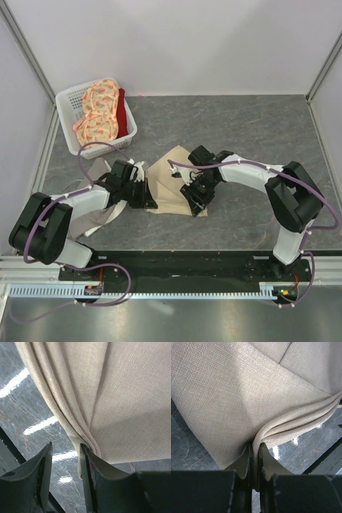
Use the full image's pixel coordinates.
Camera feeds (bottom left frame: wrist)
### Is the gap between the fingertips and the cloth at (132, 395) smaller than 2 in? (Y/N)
N

